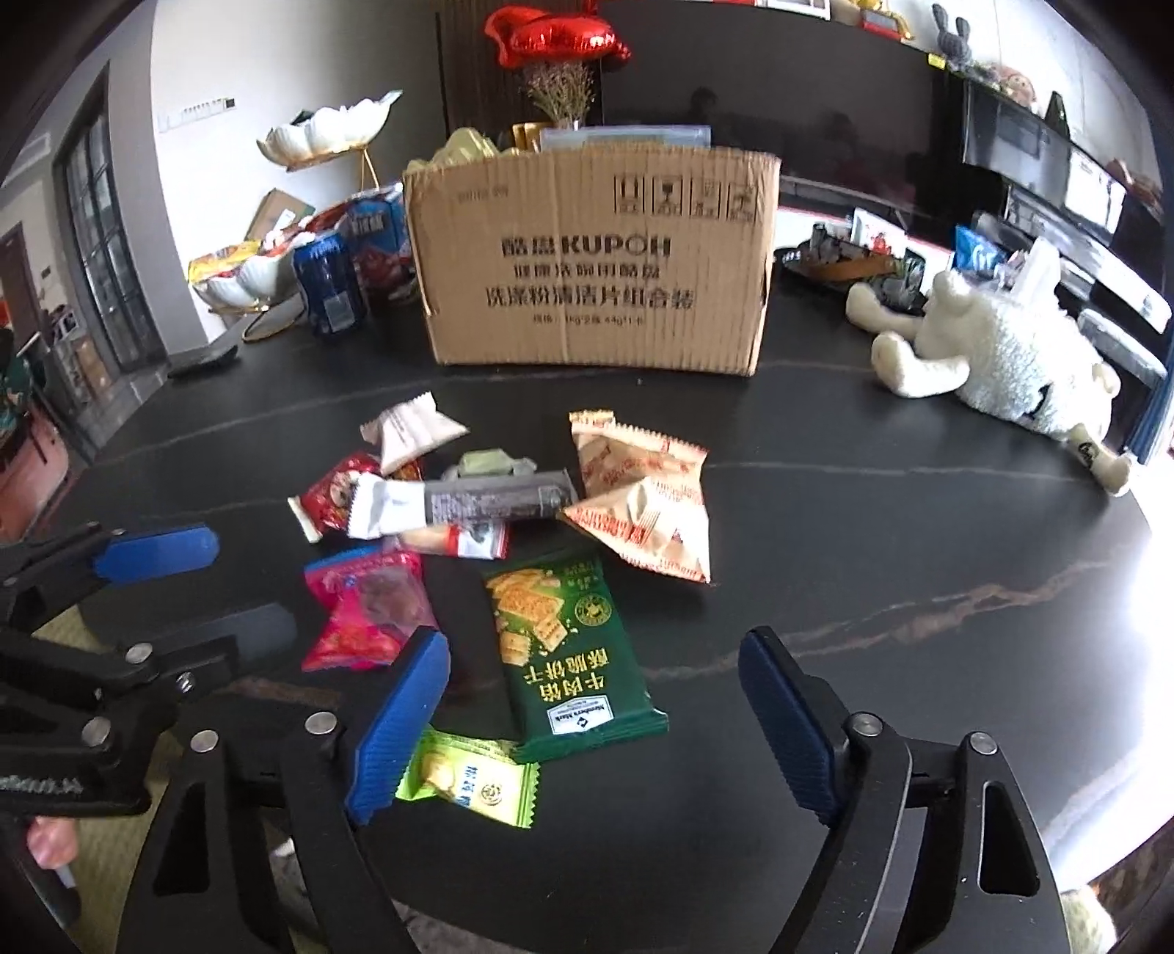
The estimated width of the dark-green cracker packet at (572, 674) is 46 millimetres.
Taking depth into account, the dark-green cracker packet at (572, 674) and the white packet at (409, 428) are 159 millimetres apart.
The dark-green cracker packet at (572, 674) is at a depth of 151 millimetres.
